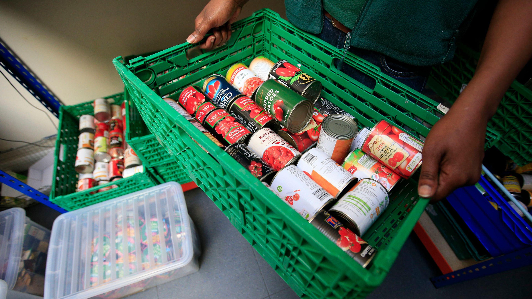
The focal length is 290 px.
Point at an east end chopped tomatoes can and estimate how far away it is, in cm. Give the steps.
Location: (301, 192)
Opposite edges: (276, 174), (326, 208)
Apparent span = √((326 − 276)² + (208 − 174)²) = 60 px
True span ≈ 9.9 cm
Distance from the camera = focal length × true span / apparent span = 290 × 9.9 / 60 = 47.9 cm
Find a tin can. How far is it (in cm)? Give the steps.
Location: (344, 238)
Opposite edges: (316, 215), (371, 259)
Apparent span = √((371 − 316)² + (259 − 215)²) = 70 px
True span ≈ 10.4 cm
Distance from the camera = focal length × true span / apparent span = 290 × 10.4 / 70 = 43.1 cm
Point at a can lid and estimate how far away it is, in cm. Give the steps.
Location: (339, 126)
Opposite edges: (322, 122), (357, 131)
Apparent span = √((357 − 322)² + (131 − 122)²) = 36 px
True span ≈ 7.1 cm
Distance from the camera = focal length × true span / apparent span = 290 × 7.1 / 36 = 57.2 cm
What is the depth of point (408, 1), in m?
0.475
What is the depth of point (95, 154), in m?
0.850
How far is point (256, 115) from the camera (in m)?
0.604
